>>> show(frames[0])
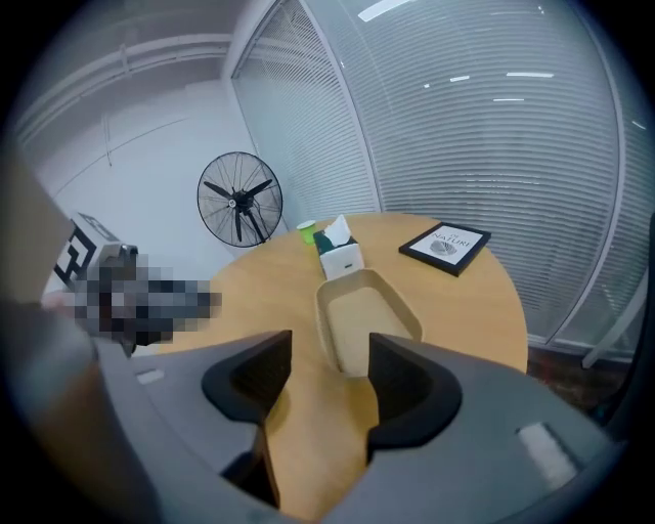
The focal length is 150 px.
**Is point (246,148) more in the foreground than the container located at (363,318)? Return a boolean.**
False

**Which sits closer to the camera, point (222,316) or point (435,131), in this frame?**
point (222,316)

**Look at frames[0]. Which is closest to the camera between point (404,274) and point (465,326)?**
point (465,326)

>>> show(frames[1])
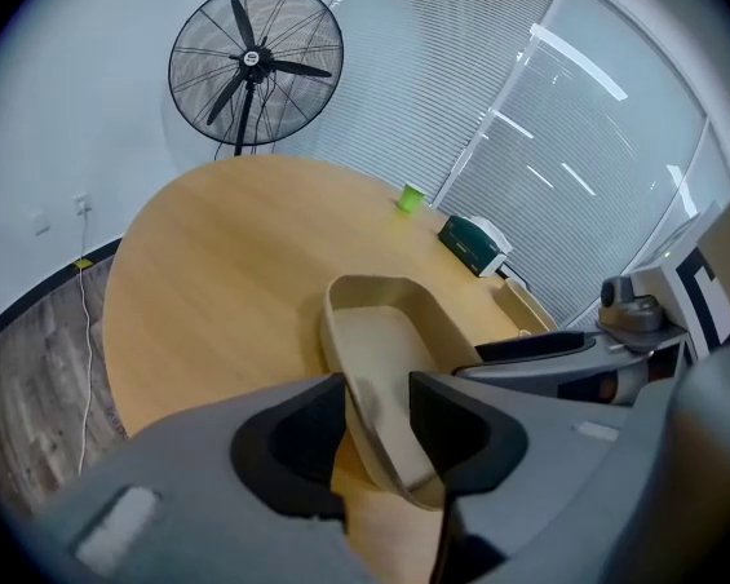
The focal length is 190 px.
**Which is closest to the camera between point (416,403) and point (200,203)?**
point (416,403)

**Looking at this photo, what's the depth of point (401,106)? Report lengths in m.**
0.681

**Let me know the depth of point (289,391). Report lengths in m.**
0.072

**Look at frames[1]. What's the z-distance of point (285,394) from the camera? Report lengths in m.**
0.070

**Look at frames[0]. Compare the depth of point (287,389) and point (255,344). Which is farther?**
point (287,389)

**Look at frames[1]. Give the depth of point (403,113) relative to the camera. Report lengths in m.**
0.694

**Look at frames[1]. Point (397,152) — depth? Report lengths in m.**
0.808

